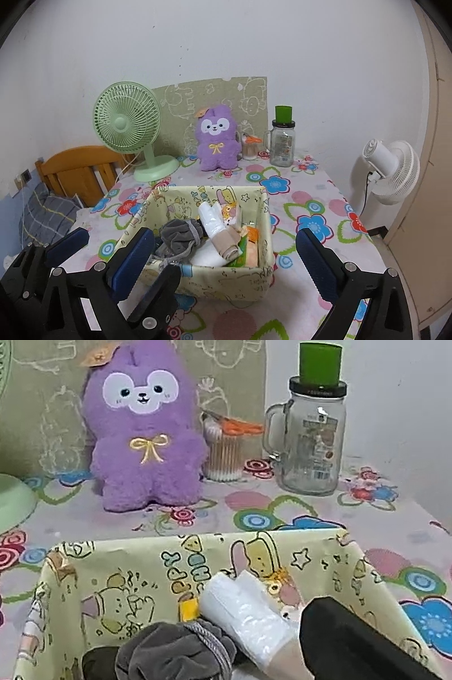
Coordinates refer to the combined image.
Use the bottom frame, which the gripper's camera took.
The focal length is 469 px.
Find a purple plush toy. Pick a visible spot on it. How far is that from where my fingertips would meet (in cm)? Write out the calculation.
Where the fingertips would meet: pixel (182, 662), depth ≈ 13.1 cm
Purple plush toy: pixel (145, 424), depth ≈ 51.9 cm
Forward = object depth − fingertip depth = 51.9 − 13.1 = 38.8 cm
Right of the fingertips ≈ -4.3 cm
Down from the fingertips ≈ -16.6 cm
Straight-line distance = √(forward² + right² + down²) = √(38.8² + (-4.3)² + (-16.6)²) = 42.4 cm
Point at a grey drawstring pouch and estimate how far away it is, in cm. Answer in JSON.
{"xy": [180, 679], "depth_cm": 20.6}
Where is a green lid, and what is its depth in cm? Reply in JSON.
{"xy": [320, 363], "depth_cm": 50.1}
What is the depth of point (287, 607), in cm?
26.3
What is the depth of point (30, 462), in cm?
63.5
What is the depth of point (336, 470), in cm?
56.2
